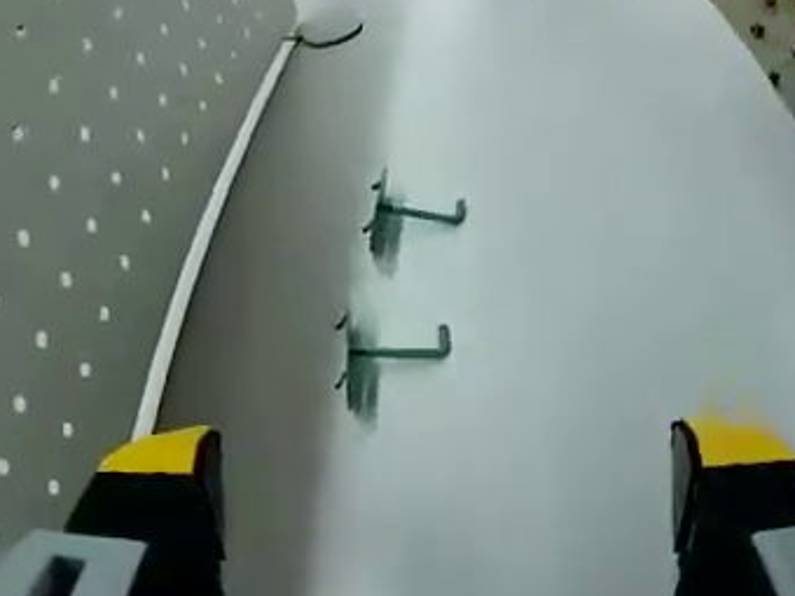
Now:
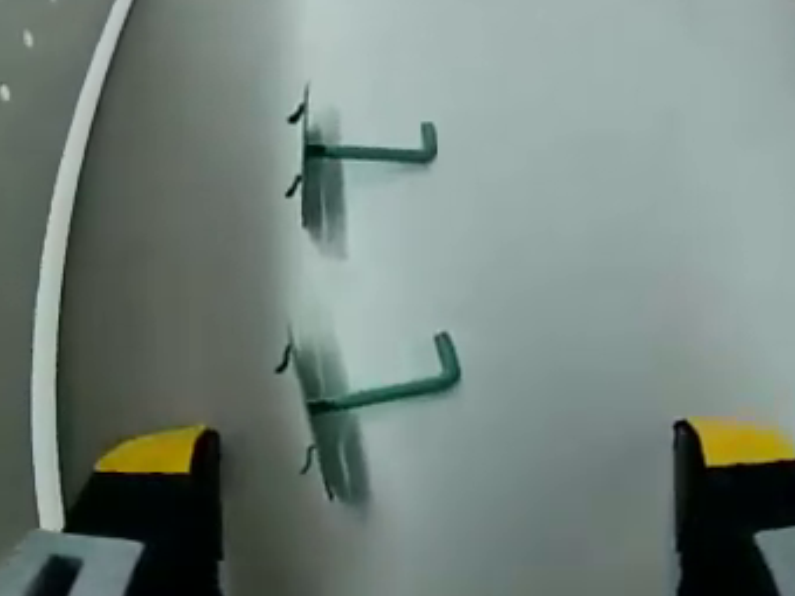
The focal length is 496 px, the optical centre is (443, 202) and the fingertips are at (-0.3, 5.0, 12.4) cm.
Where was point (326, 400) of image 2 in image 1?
[362, 349]
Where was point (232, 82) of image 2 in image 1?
[336, 165]
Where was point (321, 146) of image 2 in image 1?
[390, 205]
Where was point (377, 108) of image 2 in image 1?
[432, 187]
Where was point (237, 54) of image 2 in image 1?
[343, 146]
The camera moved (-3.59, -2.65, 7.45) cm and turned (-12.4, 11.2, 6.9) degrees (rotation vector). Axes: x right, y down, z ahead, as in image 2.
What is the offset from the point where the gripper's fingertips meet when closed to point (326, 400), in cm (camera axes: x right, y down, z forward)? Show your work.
Match in image 1: (362, 349)
Lens distortion: noticeable, but triangulation still works here
With the camera's turn undone = (362, 349) rotated by (12.4, -11.2, -6.9) degrees = (276, 256)
Shift in y = 256 - 400 = -144 px
Pixels from centre = 256 - 202 = 54 px
Depth = (focal length * move down - pixels from centre * move ahead) / shift = (496 * (-2.65) - 54 * 7.45) / (-144) = (-1314.4 - 402.3) / (-144) = -1716.7 / (-144) = 11.9 cm
Right of the camera: about -3.1 cm
Down from the camera: about 5.2 cm
Offset = (right, down, depth) - fingertips = (-3.1, 5.2, 11.9) - (-0.3, 5.0, 12.4) = (-2.8, 0.2, -0.5) cm
If I closed now, would that point be between the fingertips? maybe
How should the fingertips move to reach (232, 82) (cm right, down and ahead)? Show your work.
Match in image 1: (336, 165)
Lens distortion: too large to triangulate
Depth by eye: about 17.3 cm
Right of the camera: about -8.0 cm
Down from the camera: about -4.5 cm
Offset = (right, down, depth) - fingertips = (-8.0, -4.5, 17.3) - (-0.3, 5.0, 12.4) = (-7.7, -9.5, 4.9) cm
If I closed now, would that point be between the fingertips? no
